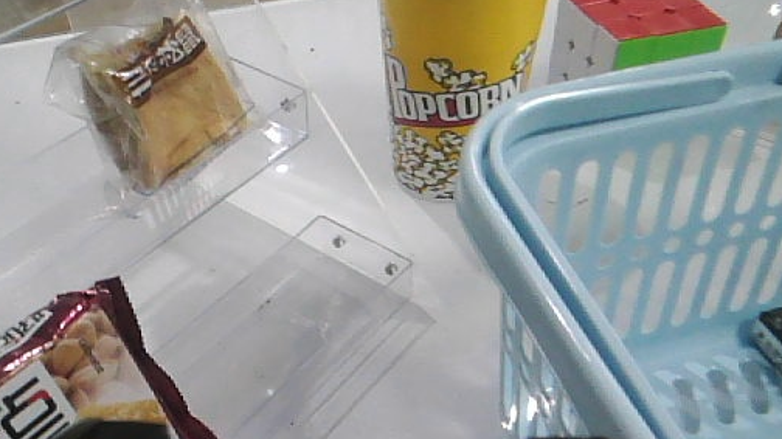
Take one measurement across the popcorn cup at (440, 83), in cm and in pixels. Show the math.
Actual span ≈ 9.3 cm
Opposite edges: (387, 83), (526, 83)
Span in the image = 526 - 387 = 139 px
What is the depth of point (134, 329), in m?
0.356
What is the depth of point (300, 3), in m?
0.790
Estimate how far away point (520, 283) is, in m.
0.262
